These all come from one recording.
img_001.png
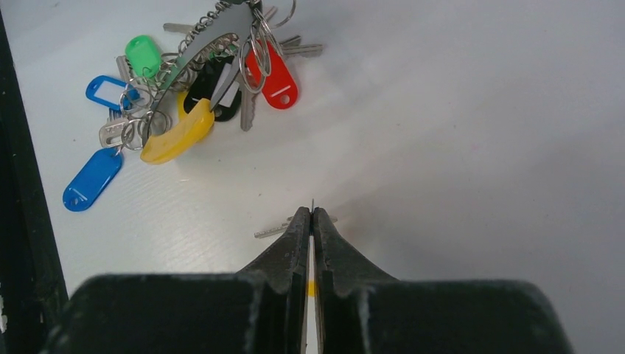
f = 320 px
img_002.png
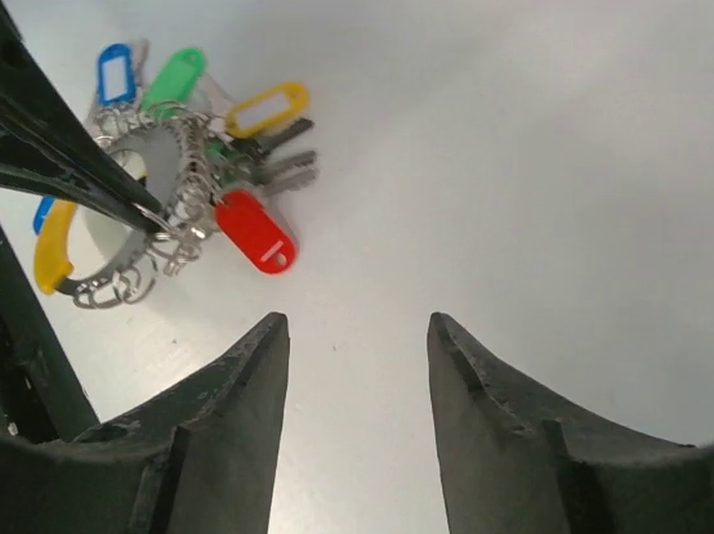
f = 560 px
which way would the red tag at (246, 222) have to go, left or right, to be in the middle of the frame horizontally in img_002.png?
Right
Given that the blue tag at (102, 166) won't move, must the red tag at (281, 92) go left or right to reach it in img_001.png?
Left
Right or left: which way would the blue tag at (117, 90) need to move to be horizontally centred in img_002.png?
Right
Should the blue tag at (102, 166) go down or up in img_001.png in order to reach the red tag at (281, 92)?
Up
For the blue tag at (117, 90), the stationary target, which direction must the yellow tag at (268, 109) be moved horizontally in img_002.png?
Left
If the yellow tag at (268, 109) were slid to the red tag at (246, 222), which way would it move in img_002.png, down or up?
Down
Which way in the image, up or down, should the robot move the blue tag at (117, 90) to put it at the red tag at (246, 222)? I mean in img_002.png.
Down
